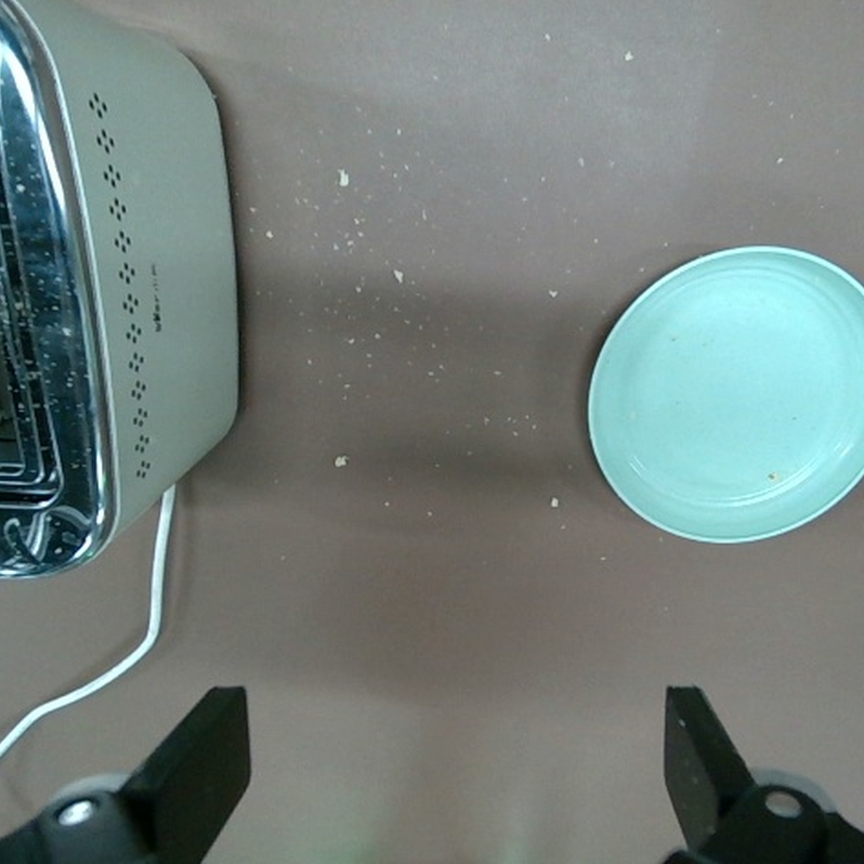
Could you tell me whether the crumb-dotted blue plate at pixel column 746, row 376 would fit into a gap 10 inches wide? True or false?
True.
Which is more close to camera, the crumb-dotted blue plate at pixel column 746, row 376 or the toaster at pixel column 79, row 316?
toaster
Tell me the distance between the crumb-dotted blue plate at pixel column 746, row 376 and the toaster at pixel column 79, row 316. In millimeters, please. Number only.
380
